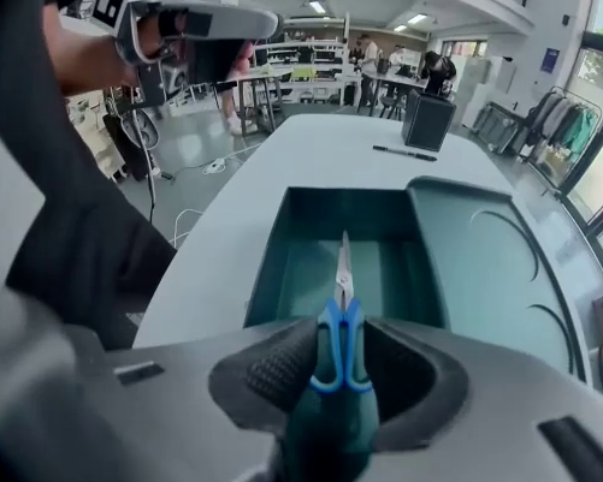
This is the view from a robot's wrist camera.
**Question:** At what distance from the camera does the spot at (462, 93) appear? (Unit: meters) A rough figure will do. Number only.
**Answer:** 2.33

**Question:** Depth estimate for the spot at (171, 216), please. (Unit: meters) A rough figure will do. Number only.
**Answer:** 1.51

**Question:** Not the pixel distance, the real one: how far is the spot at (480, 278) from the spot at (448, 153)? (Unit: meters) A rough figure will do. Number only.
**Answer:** 0.39

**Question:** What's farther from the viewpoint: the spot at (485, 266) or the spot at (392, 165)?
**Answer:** spot at (392, 165)

